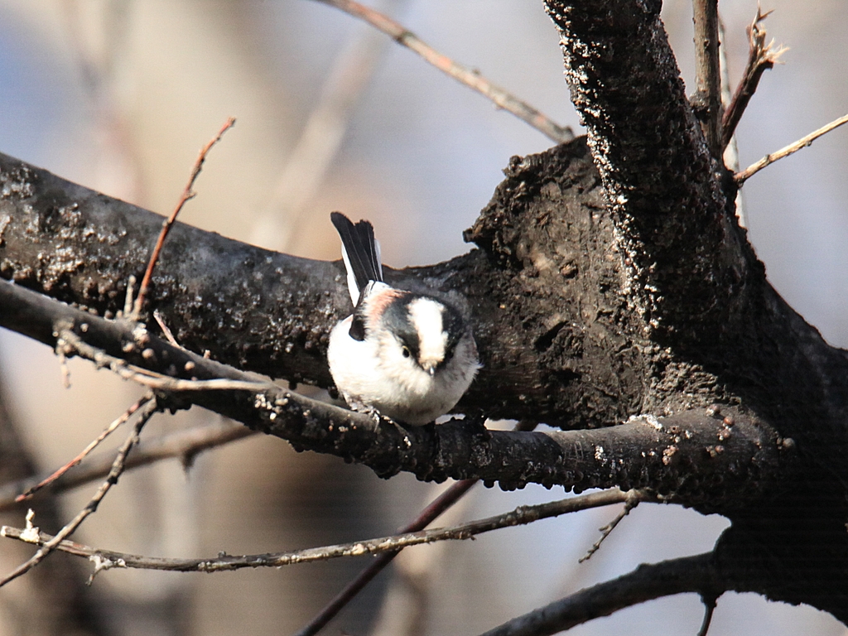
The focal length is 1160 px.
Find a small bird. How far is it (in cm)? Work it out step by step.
Pixel: (396, 341)
Edge pixels: (331, 214), (435, 417)
Apparent span = √((435 - 331)² + (417 - 214)²) = 228 px
Actual span ≈ 8.2 cm
Distance from the camera = focal length × actual span / apparent span = 1160 × 8.2 / 228 = 41.7 cm
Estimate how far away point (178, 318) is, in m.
0.407
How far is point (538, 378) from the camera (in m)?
0.426
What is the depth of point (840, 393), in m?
0.418
